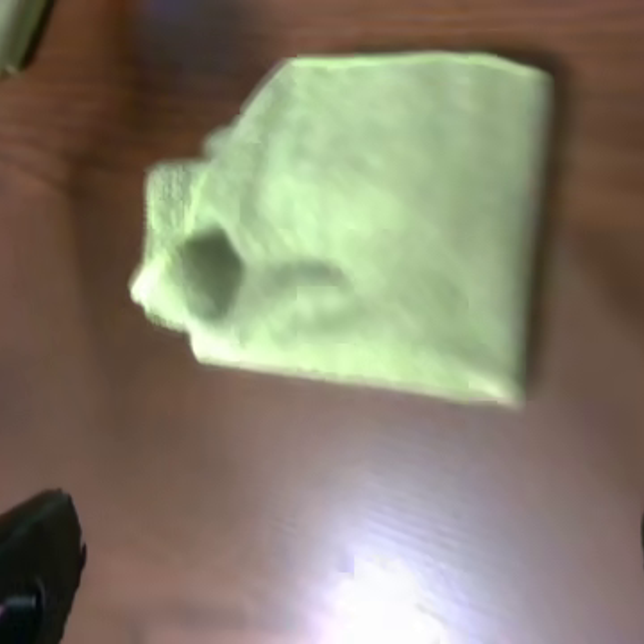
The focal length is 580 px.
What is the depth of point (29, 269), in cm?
35.1
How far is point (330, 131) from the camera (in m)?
0.23
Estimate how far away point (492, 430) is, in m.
0.22
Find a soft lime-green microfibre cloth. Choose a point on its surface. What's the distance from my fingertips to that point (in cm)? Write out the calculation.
Where the fingertips would meet: pixel (347, 532), depth ~ 9.5 cm
Soft lime-green microfibre cloth: pixel (337, 269), depth ~ 21.8 cm
Forward = object depth - fingertip depth = 21.8 - 9.5 = 12.3 cm
Right of the fingertips ~ -0.4 cm
Down from the fingertips ~ -5.4 cm
Total distance = sqrt(forward**2 + right**2 + down**2) = sqrt(12.3**2 + (-0.4)**2 + (-5.4)**2) = 13.4 cm
